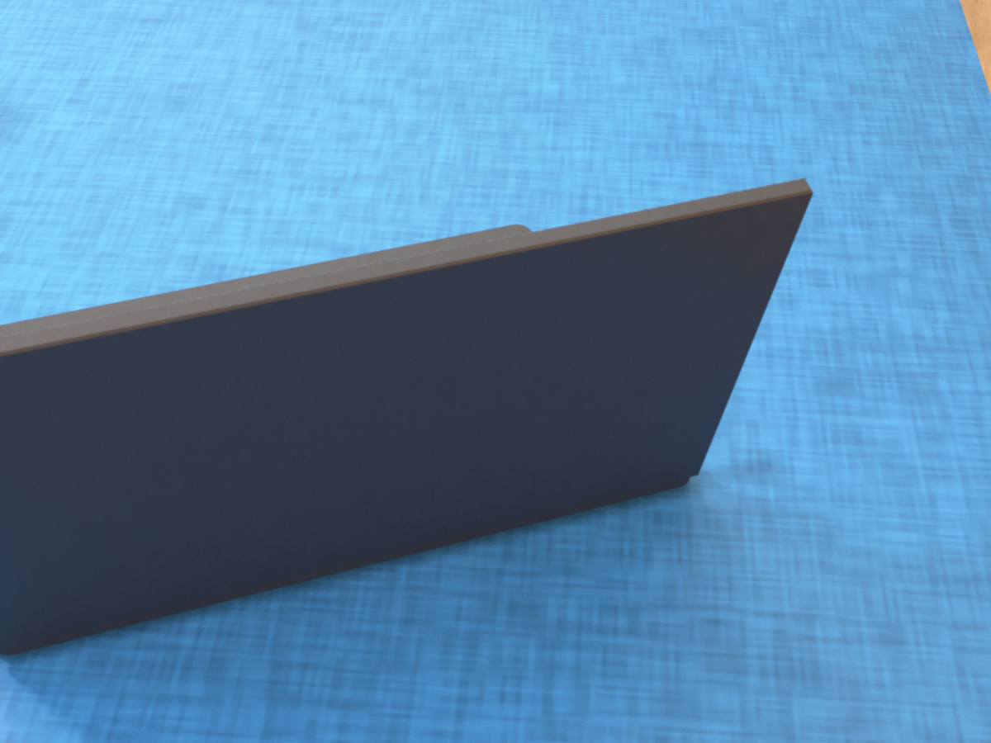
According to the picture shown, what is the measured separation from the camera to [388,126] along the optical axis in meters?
1.085

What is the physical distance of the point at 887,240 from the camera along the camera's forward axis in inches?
39.05

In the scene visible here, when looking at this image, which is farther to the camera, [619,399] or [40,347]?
[619,399]

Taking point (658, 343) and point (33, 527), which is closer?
point (33, 527)

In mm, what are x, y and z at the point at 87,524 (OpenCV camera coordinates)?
(-163, 61, 663)

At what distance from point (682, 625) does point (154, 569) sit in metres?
0.235

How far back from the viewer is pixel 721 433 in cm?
85.2

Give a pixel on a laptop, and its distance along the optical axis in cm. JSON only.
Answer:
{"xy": [367, 407], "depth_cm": 66.3}

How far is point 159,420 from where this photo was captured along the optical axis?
621mm

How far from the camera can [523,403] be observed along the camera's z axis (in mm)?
702

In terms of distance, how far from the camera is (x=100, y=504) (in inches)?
25.74

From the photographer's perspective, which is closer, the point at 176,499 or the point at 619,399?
the point at 176,499

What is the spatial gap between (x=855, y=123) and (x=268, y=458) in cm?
57.6

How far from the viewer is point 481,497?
29.82 inches

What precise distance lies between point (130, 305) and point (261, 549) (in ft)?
0.774

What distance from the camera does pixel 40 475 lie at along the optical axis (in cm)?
62.4

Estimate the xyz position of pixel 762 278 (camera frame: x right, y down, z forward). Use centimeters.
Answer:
(11.0, -3.8, 68.6)

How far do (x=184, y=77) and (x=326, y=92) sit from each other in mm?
99
